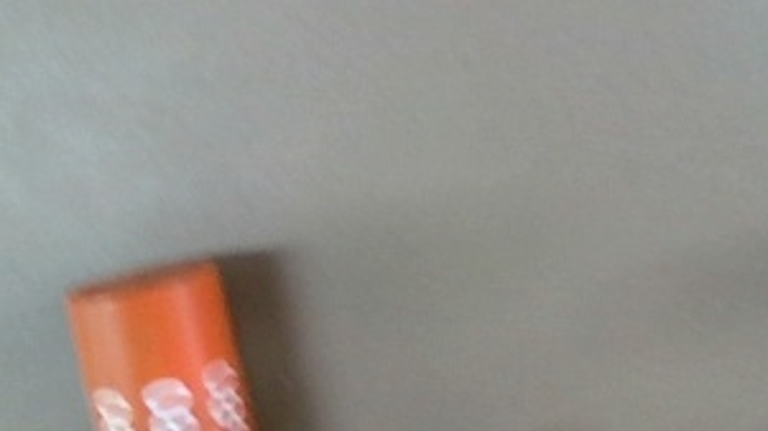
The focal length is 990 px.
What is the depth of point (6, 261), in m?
0.329
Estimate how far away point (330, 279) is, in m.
0.313
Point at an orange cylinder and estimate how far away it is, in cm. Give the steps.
Pixel: (154, 332)
Edges: (97, 428), (246, 394)
Apparent size = √((246 - 97)² + (428 - 394)²) = 153 px
Physical size ≈ 4.4 cm
Depth = focal length · physical size / apparent size = 990 · 4.4 / 153 = 28.5 cm
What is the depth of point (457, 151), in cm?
29.9
